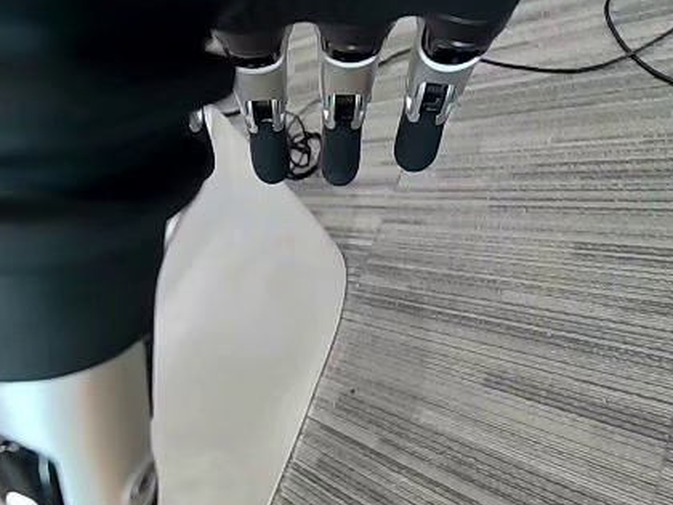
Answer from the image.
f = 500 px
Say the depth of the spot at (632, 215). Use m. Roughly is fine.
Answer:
around 0.62 m
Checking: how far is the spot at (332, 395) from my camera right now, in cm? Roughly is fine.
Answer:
around 76 cm
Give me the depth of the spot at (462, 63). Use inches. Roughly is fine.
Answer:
around 6 in
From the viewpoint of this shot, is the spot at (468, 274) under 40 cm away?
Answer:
no
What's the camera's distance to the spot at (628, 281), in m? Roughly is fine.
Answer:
around 0.60 m
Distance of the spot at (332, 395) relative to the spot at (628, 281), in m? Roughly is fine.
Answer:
around 0.41 m
